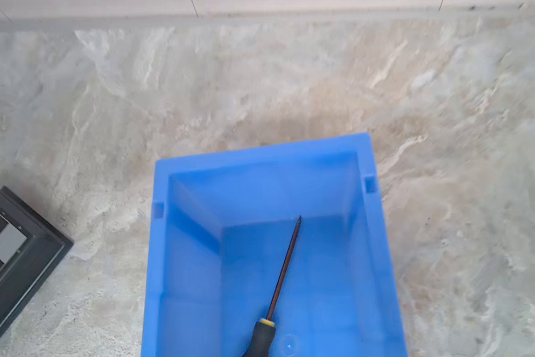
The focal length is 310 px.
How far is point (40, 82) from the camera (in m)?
0.426
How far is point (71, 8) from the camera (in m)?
0.398
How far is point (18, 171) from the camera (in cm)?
37.9
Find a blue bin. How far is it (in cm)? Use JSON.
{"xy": [232, 199], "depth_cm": 25.9}
